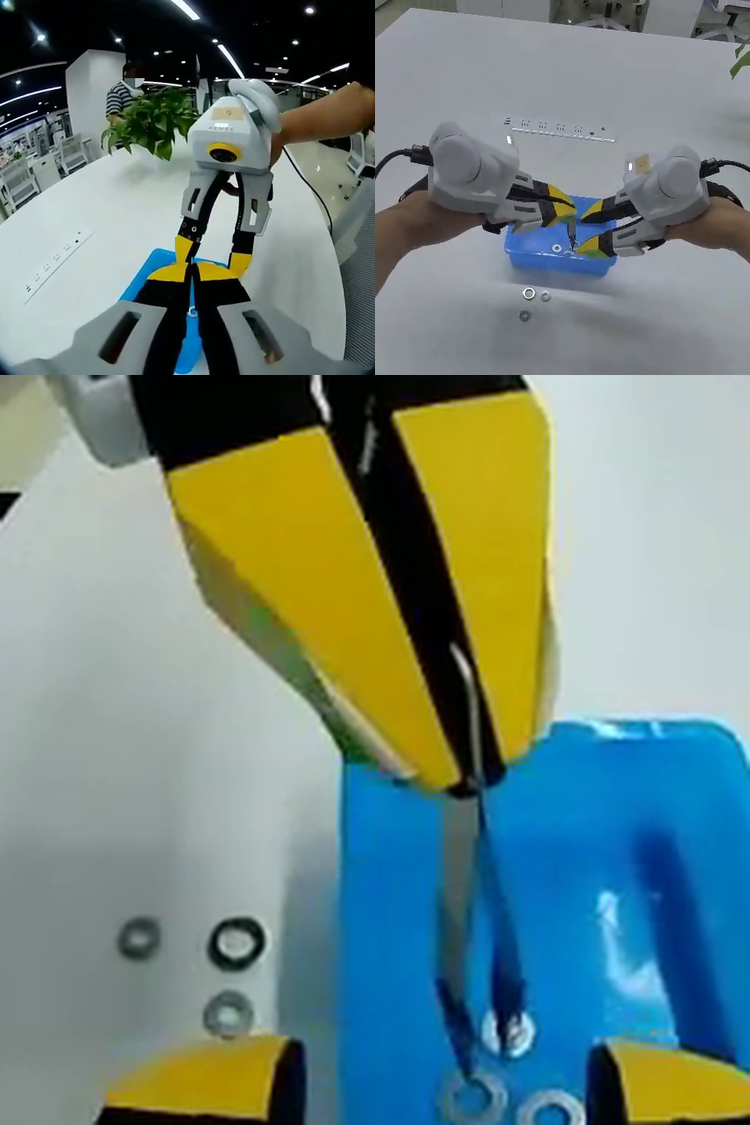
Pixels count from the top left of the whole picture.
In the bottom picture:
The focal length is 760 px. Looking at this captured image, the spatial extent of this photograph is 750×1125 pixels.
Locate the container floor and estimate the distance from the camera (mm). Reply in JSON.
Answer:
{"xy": [684, 872], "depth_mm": 236}

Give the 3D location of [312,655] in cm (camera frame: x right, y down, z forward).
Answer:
(-0.7, -1.1, 8.4)

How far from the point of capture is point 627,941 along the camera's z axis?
0.747 feet

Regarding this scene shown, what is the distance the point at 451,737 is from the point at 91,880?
0.200 metres

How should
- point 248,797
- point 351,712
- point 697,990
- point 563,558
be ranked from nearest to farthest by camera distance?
point 351,712 → point 697,990 → point 248,797 → point 563,558

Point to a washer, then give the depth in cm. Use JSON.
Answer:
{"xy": [480, 1098], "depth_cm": 19.4}

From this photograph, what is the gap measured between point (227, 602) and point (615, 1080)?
0.270 feet

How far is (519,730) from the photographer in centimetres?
9.0

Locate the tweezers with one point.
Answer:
(458, 908)

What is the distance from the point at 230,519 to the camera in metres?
0.084

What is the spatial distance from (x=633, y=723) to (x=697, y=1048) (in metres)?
0.103

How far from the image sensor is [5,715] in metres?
0.305

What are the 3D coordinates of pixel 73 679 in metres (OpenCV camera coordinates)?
(-0.136, -0.030, 0.319)

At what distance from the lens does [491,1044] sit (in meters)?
0.204

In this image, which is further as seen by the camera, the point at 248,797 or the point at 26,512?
the point at 26,512

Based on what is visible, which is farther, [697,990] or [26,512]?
[26,512]

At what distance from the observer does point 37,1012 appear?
216mm

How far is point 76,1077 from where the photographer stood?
0.663 feet

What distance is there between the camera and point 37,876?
0.251 meters

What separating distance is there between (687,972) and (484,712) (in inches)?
6.70
